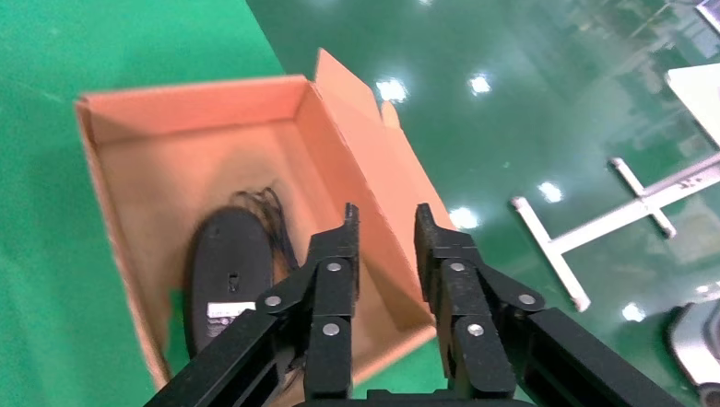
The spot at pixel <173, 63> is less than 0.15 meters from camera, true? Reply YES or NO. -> NO.
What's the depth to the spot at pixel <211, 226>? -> The camera is 0.29 meters from the spot at pixel <211, 226>.
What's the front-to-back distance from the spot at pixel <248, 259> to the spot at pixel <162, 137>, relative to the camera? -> The spot at pixel <162, 137> sits 0.05 meters further back.
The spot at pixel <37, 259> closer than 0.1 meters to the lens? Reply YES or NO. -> NO.
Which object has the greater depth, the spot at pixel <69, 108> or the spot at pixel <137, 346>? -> Looks like the spot at pixel <69, 108>.
